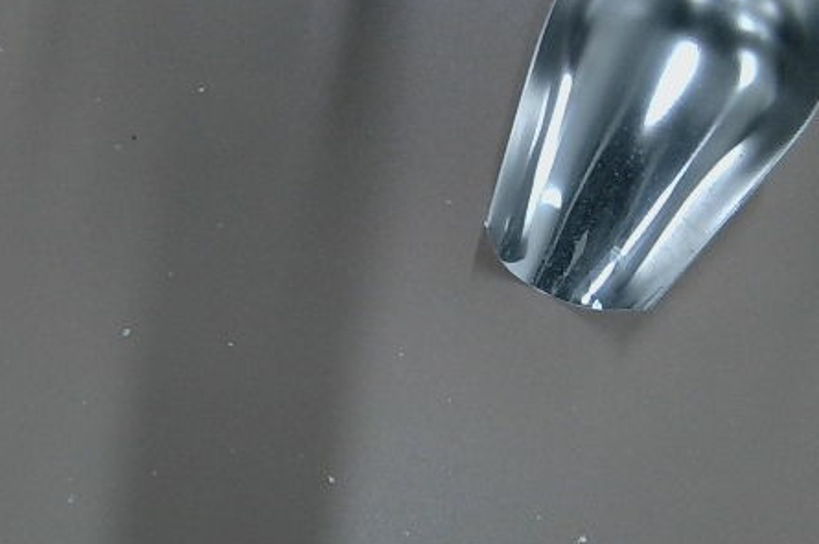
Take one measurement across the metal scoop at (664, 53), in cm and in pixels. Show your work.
Real span: about 9.7 cm
Endpoints: (552, 7), (811, 113)
Span in the image = sqrt((811 - 552)^2 + (113 - 7)^2) = 280 px
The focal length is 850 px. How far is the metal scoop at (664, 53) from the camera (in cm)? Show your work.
Depth = focal length * real span / span in the image = 850 * 9.7 / 280 = 29.4 cm
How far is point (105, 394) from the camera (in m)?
0.350
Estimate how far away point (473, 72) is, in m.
0.336
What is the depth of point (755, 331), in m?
0.331
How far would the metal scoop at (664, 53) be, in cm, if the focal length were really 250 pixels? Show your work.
Depth = focal length * real span / span in the image = 250 * 9.7 / 280 = 8.7 cm
